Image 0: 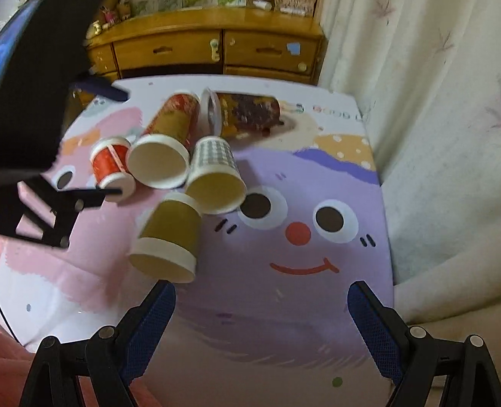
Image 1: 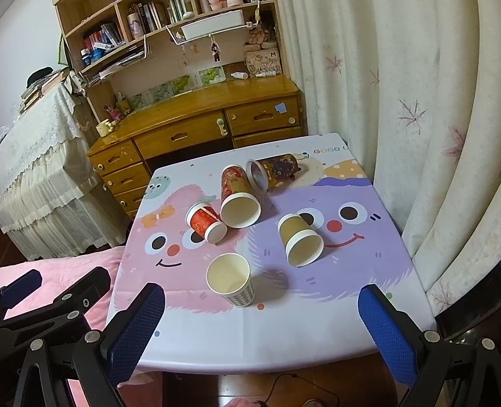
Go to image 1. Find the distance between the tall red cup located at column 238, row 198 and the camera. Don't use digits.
Twenty-four inches
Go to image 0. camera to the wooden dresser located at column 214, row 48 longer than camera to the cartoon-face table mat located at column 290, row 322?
Yep
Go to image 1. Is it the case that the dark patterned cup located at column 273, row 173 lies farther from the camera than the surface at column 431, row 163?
Yep
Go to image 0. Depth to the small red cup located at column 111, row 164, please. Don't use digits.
Twelve inches
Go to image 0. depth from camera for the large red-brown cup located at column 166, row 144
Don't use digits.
Eleven inches
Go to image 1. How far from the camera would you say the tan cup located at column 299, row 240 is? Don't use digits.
Twenty inches
